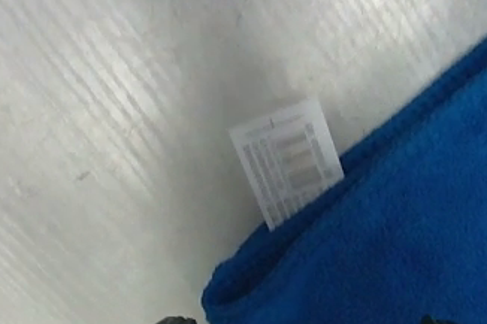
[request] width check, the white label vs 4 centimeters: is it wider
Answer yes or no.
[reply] No.
